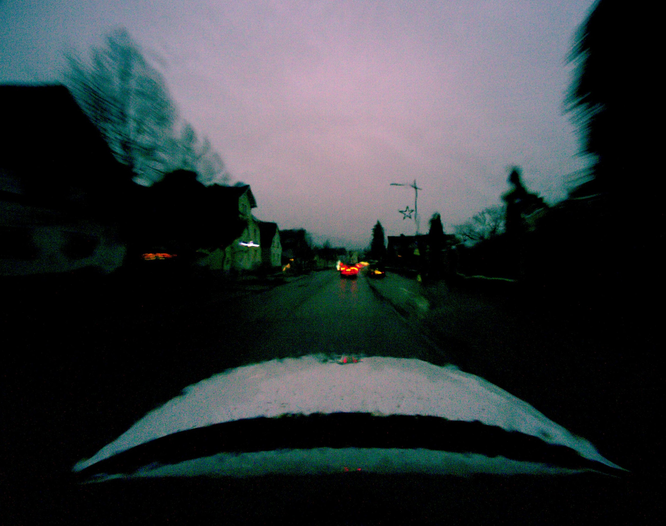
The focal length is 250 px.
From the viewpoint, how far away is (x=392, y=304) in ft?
30.8

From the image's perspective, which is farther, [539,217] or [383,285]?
[383,285]

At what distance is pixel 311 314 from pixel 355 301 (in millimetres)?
2898

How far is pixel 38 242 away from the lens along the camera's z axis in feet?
39.8

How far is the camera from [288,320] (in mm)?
6884

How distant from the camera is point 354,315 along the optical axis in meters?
7.38

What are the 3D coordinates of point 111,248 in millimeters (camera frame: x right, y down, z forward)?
(-14414, -822, 15861)

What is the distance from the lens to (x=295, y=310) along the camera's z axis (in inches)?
325

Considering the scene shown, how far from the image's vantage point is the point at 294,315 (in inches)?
298

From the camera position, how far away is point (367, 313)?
7628 mm

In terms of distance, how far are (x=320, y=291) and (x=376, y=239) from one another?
155ft

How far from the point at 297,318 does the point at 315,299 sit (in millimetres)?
3673

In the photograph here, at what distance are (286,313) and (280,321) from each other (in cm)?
106

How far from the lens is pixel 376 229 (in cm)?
6005

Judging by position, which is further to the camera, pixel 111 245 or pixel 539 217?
pixel 111 245

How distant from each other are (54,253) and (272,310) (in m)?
13.2

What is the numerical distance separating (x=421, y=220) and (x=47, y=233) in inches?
932

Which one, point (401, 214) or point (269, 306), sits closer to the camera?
point (269, 306)

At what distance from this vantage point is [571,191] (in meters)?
5.79

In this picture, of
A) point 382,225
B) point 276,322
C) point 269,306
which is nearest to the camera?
point 276,322

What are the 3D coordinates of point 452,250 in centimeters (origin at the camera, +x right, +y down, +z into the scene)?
(700, -67, 1526)

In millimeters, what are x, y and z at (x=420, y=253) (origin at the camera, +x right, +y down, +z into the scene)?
(7122, -697, 21527)

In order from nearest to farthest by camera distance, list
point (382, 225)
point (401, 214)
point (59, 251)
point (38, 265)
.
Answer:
point (38, 265), point (59, 251), point (401, 214), point (382, 225)
